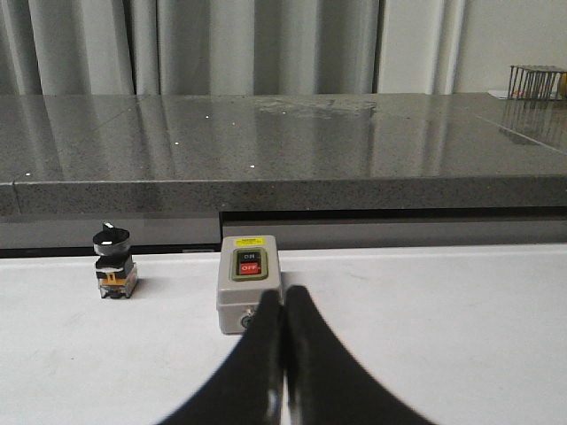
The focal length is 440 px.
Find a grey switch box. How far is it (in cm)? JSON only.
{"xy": [249, 269], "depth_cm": 40.5}
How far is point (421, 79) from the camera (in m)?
1.118
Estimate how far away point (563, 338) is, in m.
0.398
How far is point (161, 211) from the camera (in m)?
0.510
